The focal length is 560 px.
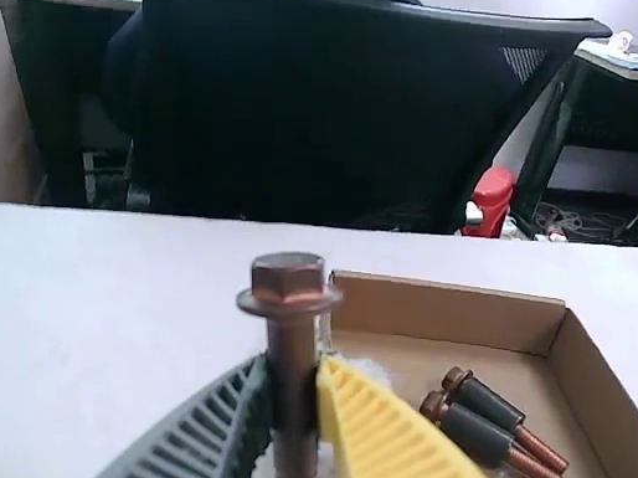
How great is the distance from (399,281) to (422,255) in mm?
124

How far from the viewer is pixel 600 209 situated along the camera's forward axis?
1.904 m

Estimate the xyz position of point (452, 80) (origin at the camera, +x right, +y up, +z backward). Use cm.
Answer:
(13.7, 16.3, -58.8)

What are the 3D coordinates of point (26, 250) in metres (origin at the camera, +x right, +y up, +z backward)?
(-0.201, -0.008, -0.386)

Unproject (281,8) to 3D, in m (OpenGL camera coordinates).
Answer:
(-0.034, 0.204, -0.506)

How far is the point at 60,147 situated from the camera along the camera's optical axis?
1.314 metres

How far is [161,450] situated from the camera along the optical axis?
0.296 ft

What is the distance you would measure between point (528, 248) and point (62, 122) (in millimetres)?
1194

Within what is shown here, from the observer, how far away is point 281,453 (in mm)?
116

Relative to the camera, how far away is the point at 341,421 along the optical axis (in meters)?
0.099

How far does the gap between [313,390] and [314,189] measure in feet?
1.801

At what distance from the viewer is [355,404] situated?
0.336ft

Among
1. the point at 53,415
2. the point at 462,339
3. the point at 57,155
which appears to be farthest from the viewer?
the point at 57,155

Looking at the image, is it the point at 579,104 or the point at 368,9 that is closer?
the point at 368,9

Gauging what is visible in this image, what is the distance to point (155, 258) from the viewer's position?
397 mm

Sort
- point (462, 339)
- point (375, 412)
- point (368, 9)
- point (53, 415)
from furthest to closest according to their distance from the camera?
1. point (368, 9)
2. point (462, 339)
3. point (53, 415)
4. point (375, 412)

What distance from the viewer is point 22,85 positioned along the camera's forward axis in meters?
1.148

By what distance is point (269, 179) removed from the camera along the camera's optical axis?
64.1 centimetres

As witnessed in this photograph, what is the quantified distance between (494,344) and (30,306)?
288 millimetres

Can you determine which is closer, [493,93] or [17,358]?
[17,358]

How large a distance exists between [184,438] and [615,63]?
1.495 metres

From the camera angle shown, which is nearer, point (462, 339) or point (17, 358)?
point (17, 358)

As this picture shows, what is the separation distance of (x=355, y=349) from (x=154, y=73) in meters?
0.365
